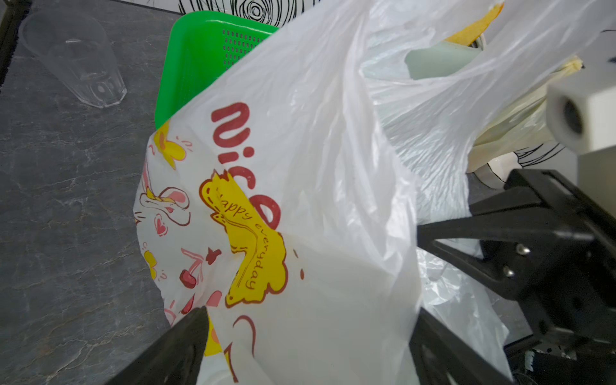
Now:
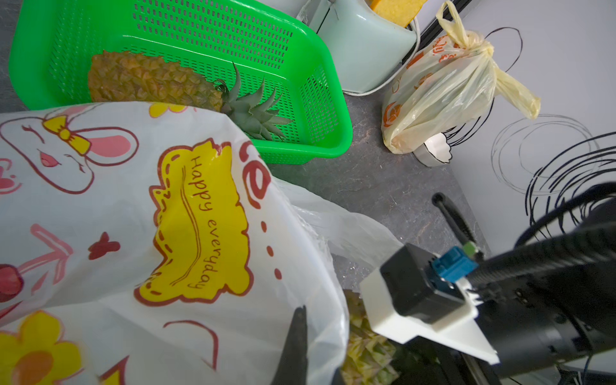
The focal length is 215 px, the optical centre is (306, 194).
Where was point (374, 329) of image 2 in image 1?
moved
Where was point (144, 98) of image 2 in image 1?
hidden
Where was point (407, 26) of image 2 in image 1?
[472, 43]
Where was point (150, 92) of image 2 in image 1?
hidden
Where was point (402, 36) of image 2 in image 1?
[465, 55]
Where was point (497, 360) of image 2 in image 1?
out of view
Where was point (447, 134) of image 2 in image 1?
[519, 153]
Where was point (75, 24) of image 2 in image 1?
[189, 73]
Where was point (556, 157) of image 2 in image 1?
out of view
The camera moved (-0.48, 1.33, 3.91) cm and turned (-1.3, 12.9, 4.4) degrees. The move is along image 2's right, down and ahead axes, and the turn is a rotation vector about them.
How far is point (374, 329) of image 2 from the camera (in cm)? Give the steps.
In image 1: it moved, so can't triangulate
Depth by eye: about 11.4 cm
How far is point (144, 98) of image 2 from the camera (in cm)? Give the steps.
In image 1: hidden, so can't triangulate
Depth by eye: about 22.1 cm
